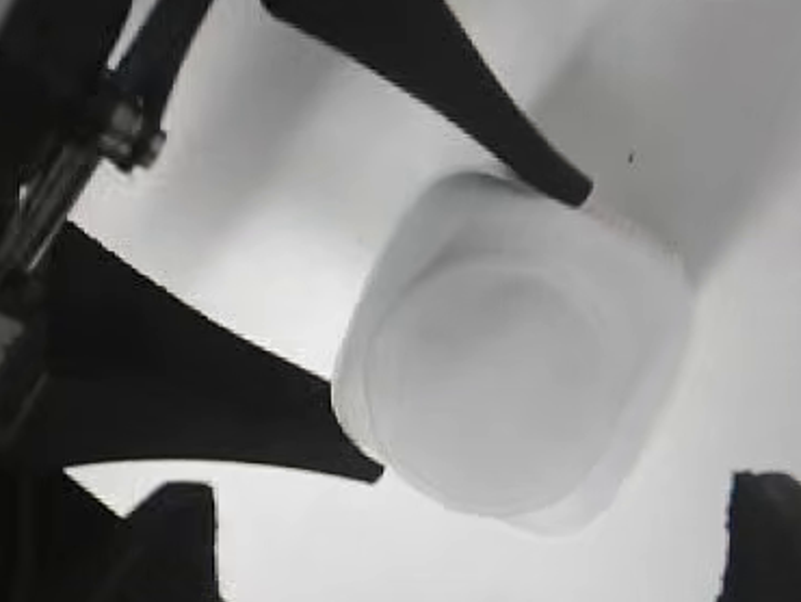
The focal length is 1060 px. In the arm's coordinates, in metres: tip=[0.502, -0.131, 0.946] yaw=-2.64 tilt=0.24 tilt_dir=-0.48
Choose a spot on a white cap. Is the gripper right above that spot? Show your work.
White cap: pixel (514, 341)
Going straight down, the gripper lands at: (506, 434)
Gap right in the image: about 0.001 m
Gap up in the image: about 0.015 m
Image right, in the arm's axes = (cos(yaw), sin(yaw)) = (cos(-2.64), sin(-2.64)) = (-0.877, -0.481)
Image up, in the arm's axes = (-sin(yaw), cos(yaw)) = (0.481, -0.877)
Move = gap right * image right + gap up * image up = 0.001 * (-0.877, -0.481) + 0.015 * (0.481, -0.877) = (0.006, -0.014) m
Goal = tip + move = (0.502, -0.131) + (0.006, -0.014) = (0.508, -0.145) m
Distance to move = sqrt(0.006^2 + (-0.014)^2) = 0.015 m
Lined up (within 0.02 m)? 0.015 < 0.02, so yes
